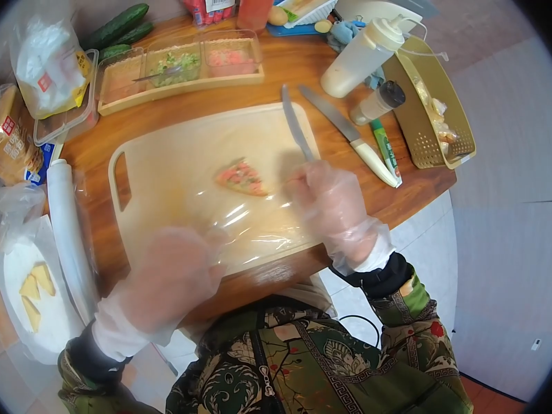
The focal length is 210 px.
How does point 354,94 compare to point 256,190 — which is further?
point 354,94

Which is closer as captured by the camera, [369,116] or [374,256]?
[374,256]

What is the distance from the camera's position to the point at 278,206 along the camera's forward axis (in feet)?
1.031

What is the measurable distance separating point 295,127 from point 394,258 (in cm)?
24.7

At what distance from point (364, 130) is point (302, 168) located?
0.649 ft

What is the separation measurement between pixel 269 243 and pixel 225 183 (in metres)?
0.107

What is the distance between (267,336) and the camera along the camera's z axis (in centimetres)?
25.1

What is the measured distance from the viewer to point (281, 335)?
10.08 inches

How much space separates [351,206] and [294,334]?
0.626 feet

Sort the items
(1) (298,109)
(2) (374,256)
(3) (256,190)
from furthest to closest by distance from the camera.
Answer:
(1) (298,109)
(3) (256,190)
(2) (374,256)

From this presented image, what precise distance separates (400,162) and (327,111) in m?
0.200

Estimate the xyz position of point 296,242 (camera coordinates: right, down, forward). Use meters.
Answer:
(0.032, 0.053, 0.320)

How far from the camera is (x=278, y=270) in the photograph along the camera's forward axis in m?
0.319

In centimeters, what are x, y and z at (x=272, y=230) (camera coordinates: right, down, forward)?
(-0.6, 3.4, 31.0)

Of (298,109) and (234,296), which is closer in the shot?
(234,296)

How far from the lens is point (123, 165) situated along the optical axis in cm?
25.8

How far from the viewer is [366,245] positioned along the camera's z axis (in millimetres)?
236

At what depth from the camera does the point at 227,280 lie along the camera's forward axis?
0.966 ft

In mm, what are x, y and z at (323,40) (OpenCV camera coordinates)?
(114, -380, 364)

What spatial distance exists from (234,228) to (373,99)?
0.299 metres

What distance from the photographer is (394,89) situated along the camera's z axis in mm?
252

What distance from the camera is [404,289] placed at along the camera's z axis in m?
0.236

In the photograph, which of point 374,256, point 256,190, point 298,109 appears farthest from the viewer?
point 298,109
